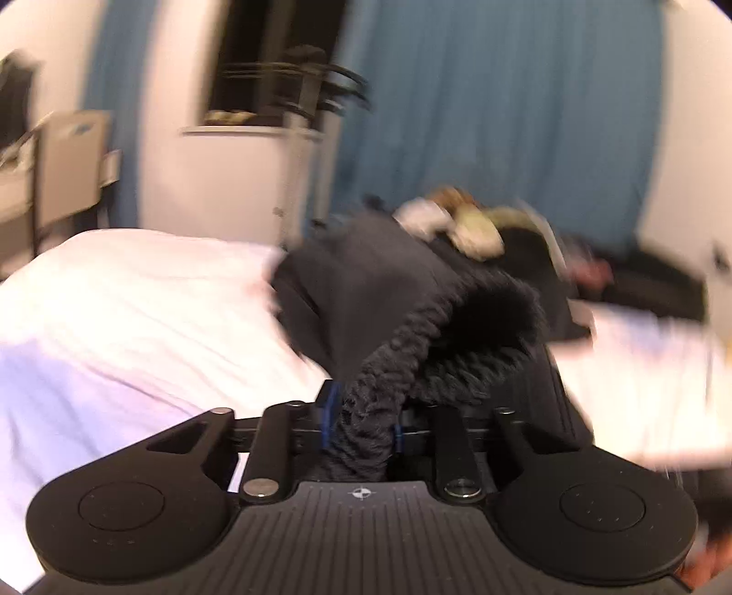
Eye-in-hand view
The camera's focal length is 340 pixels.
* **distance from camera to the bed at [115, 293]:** 0.35 m
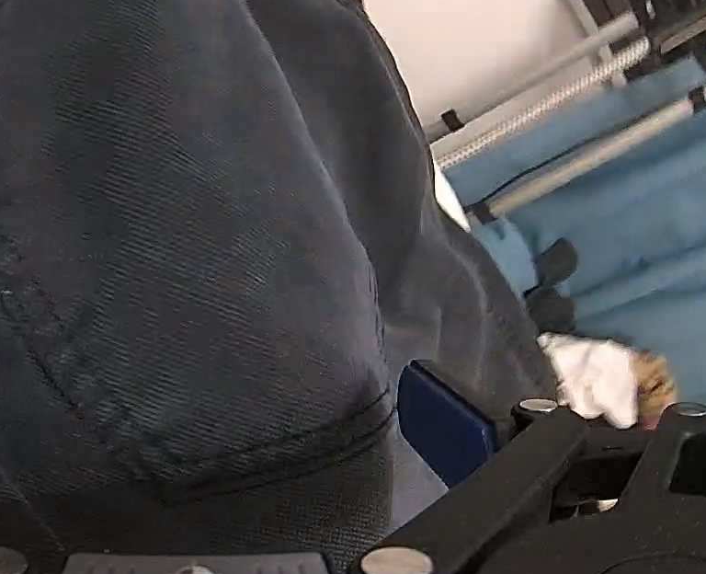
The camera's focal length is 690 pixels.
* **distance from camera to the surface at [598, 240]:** 1.38 m
